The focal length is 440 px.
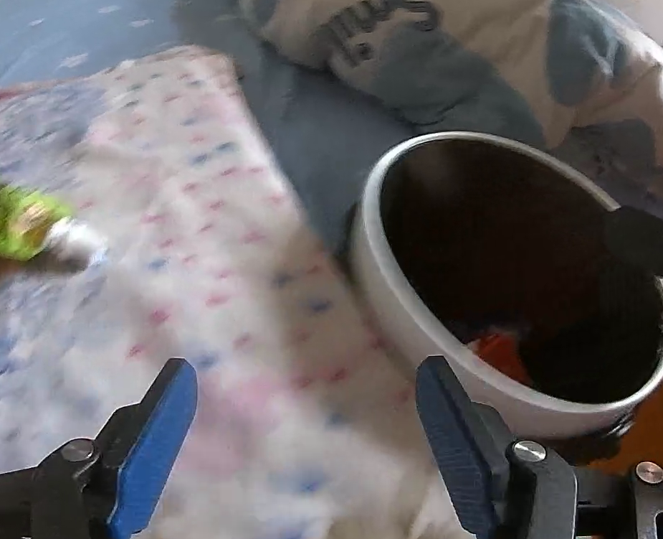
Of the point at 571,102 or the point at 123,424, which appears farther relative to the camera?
the point at 571,102

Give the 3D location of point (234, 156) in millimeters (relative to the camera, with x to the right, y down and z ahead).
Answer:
(-60, -70, 264)

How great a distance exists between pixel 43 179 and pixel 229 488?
21.5cm

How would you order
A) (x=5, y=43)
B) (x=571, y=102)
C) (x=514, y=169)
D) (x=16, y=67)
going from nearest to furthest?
(x=514, y=169) < (x=571, y=102) < (x=16, y=67) < (x=5, y=43)

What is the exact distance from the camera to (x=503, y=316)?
0.319 meters

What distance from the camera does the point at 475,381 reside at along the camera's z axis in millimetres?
161

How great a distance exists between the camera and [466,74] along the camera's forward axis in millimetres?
380

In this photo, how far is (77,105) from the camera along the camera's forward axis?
286 mm

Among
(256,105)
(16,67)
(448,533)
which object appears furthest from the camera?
(16,67)

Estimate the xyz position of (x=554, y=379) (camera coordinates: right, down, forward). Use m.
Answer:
(0.158, 0.078, 0.277)

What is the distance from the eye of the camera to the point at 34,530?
0.160 ft

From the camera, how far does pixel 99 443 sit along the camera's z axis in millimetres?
75

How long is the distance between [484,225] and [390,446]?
202mm

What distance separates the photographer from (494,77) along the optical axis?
37.4 cm

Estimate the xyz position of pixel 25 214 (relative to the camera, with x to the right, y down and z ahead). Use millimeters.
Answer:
(-149, -25, 178)

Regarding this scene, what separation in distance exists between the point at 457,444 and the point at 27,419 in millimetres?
160

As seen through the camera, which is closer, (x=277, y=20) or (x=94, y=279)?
(x=94, y=279)

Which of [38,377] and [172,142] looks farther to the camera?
[172,142]

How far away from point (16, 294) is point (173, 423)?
143 millimetres

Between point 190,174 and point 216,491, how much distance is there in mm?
178

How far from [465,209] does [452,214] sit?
1.1 cm

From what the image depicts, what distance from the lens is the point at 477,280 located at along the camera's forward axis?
1.043 ft

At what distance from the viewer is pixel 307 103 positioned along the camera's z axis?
43.1 centimetres
